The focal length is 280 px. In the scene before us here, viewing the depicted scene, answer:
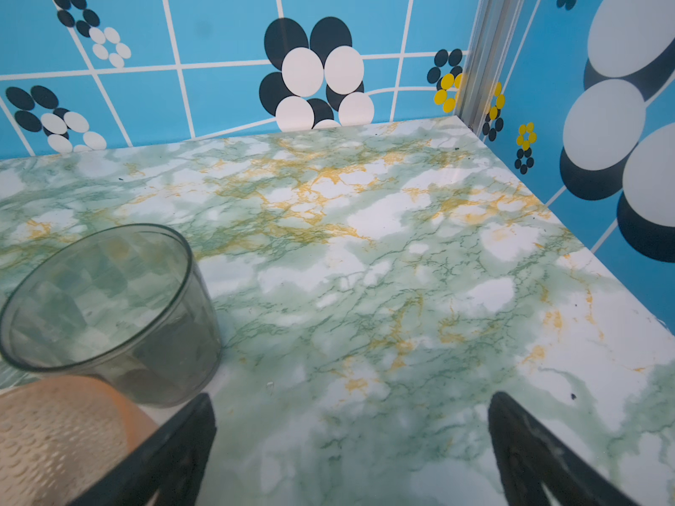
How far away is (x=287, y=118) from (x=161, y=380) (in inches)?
14.55

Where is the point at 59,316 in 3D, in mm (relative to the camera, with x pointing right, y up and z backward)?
(-131, -28, -142)

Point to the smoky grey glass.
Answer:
(107, 307)

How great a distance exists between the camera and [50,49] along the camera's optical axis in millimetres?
331

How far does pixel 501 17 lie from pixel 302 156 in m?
0.308

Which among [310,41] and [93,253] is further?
[310,41]

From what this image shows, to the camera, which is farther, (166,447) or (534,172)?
(534,172)

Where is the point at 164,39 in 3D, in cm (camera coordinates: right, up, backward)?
(-20.4, 23.7, -33.9)

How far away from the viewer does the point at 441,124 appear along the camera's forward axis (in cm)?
39.1

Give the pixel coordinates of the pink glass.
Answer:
[33, 437]

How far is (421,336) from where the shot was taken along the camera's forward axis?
0.193m

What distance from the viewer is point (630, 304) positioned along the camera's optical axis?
20.2cm

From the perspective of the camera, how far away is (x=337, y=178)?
31.3 centimetres

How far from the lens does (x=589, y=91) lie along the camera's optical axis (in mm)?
273

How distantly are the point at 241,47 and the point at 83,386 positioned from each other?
1.253ft

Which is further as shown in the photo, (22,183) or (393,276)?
(22,183)

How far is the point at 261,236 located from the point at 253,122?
0.233 meters

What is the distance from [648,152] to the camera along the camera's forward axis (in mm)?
232

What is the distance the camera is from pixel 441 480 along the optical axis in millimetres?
145
